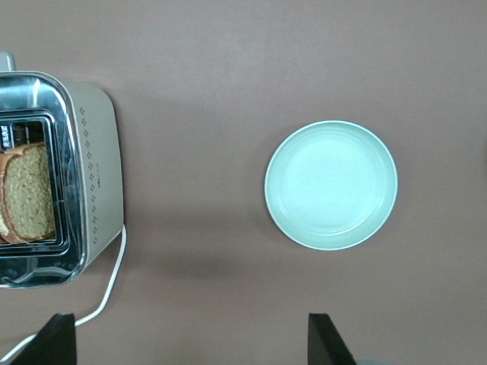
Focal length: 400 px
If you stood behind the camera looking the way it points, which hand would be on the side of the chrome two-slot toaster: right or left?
left
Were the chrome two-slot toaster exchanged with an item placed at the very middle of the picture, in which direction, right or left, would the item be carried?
left
